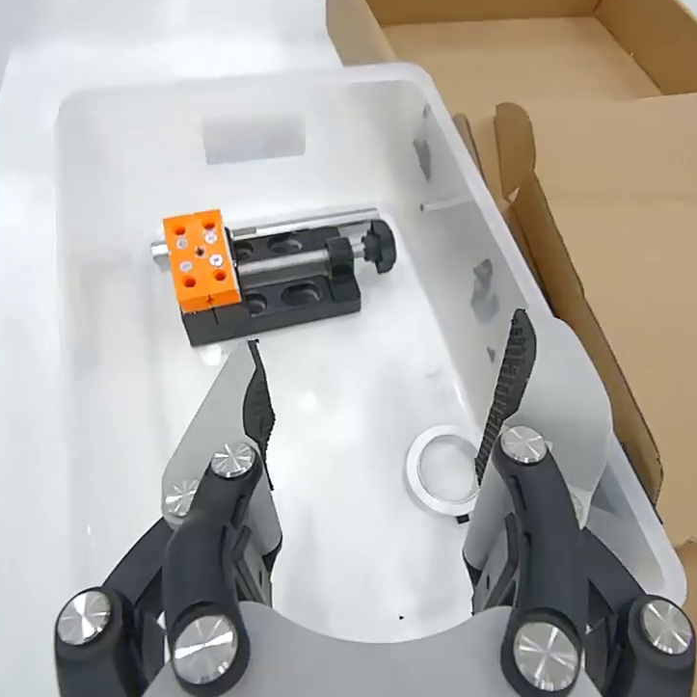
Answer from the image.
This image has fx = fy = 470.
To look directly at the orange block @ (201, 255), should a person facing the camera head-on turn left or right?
right
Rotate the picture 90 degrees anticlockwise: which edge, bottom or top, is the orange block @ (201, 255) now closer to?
bottom
